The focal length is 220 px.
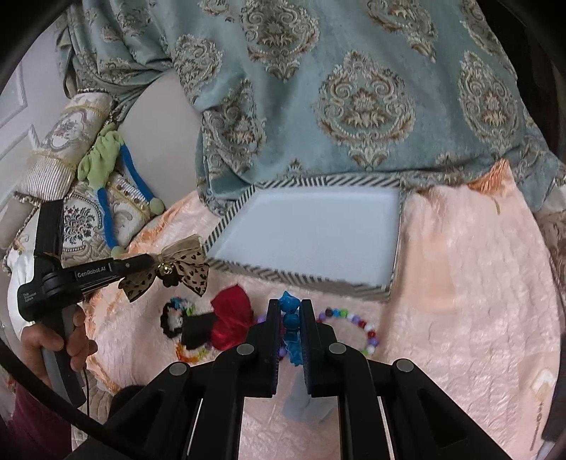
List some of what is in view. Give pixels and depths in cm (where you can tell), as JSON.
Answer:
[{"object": "grey-blue folded cloth", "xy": [304, 403], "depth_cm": 18.2}, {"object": "shallow tray", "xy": [311, 234], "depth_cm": 36.5}, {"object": "peach quilted cloth", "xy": [471, 283], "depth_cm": 20.4}, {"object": "rainbow bead bracelet", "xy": [191, 354]}, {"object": "green-and-blue soft toy", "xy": [106, 166], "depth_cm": 62.9}, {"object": "tan leopard-print bow", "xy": [177, 271], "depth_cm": 26.6}]

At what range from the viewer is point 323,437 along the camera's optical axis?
149 mm

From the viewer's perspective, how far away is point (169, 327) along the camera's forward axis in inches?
12.06

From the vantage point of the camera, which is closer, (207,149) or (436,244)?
(436,244)

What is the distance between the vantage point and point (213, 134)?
18.80 inches

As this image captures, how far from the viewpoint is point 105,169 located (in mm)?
627

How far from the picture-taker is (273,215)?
43.9 cm

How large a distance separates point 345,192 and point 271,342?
14.78 inches

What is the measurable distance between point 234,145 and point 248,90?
15.7 cm

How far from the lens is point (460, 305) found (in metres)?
0.19

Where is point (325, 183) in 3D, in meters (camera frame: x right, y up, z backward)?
(0.082, 0.138, -0.423)

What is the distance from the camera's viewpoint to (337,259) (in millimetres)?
311

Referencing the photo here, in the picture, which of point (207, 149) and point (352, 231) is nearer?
point (352, 231)

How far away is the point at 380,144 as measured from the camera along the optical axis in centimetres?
37.1

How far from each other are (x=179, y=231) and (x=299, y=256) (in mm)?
378

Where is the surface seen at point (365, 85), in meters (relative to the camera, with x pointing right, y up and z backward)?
(0.162, 0.334, -0.323)

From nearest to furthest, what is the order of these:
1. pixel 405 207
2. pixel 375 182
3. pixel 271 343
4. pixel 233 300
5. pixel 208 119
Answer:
pixel 271 343, pixel 233 300, pixel 405 207, pixel 375 182, pixel 208 119

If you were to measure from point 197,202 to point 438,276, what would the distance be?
61.9cm
